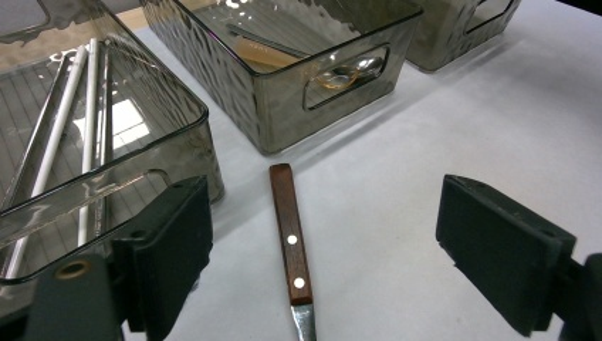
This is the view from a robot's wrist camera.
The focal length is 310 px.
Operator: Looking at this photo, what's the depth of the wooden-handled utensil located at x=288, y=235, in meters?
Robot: About 0.19 m
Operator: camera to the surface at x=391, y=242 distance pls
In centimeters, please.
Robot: About 20 cm
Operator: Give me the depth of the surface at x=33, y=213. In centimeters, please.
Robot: About 13 cm
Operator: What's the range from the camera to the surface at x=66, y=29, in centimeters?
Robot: About 31 cm
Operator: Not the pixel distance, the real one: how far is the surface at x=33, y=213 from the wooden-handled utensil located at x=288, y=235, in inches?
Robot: About 5 in
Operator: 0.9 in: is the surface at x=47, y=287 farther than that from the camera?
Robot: Yes
